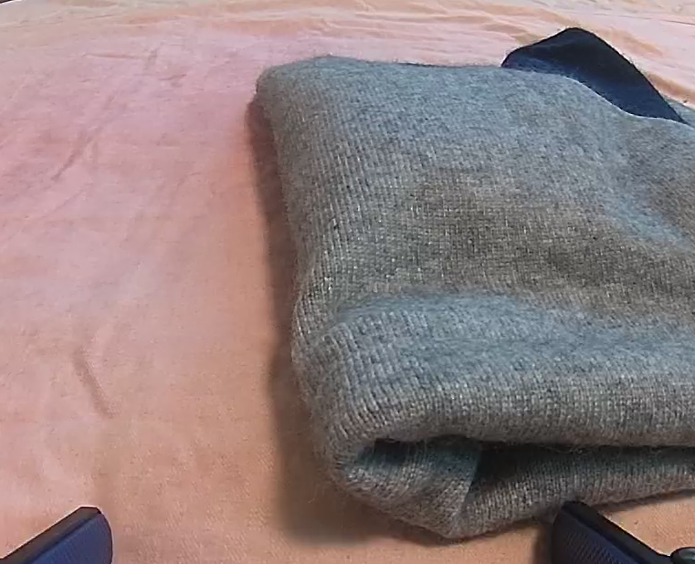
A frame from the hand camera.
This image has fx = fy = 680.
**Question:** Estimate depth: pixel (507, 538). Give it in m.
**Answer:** 0.146 meters

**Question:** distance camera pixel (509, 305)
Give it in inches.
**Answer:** 7.1 inches

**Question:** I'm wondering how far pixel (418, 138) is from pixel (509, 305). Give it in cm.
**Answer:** 6.7 centimeters

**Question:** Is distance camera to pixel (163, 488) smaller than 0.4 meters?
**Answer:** yes

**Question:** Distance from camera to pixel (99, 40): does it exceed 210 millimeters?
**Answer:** yes

